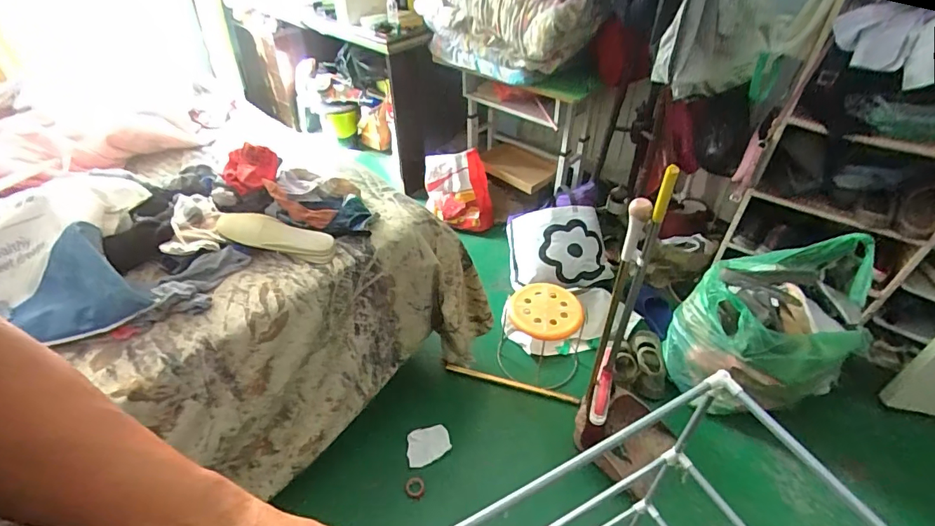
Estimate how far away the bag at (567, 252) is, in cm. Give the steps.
Opposite edges: (509, 265), (611, 266)
True size ≈ 37.4 cm
Size in pixels = √((611 − 509)² + (266 − 265)²) = 102 px
Focal length ≈ 470 px
Depth = focal length × true size ÷ size in pixels = 470 × 37.4 ÷ 102 = 172.3 cm
